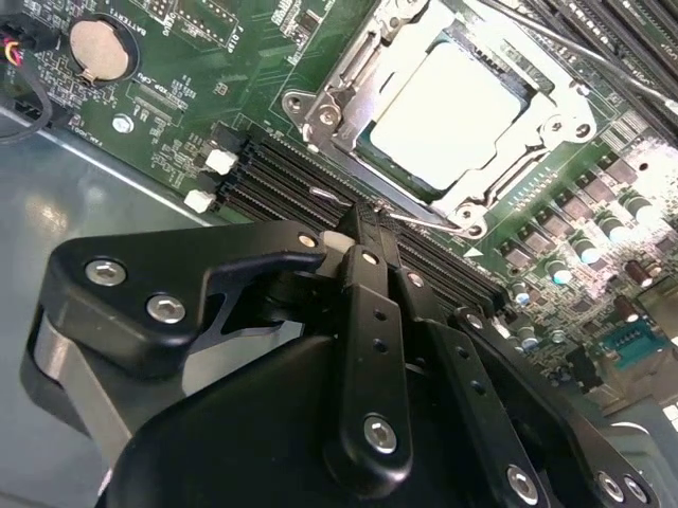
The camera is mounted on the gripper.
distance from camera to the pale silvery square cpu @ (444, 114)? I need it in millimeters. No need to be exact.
149 mm, roughly.

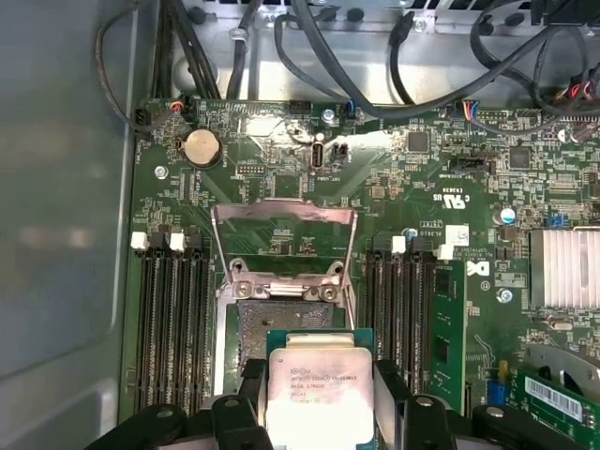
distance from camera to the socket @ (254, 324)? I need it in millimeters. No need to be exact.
201 mm, roughly.

